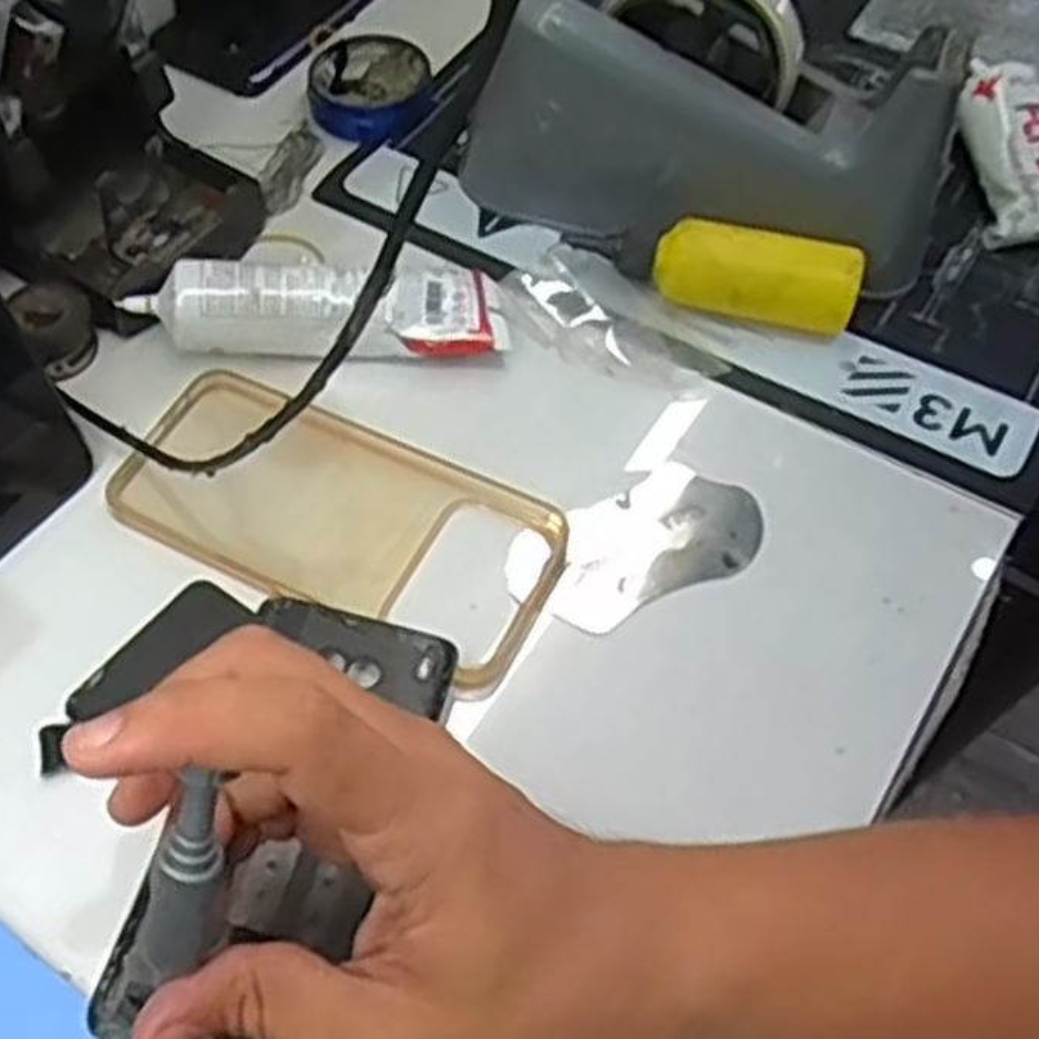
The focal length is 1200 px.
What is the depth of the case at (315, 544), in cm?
46.3
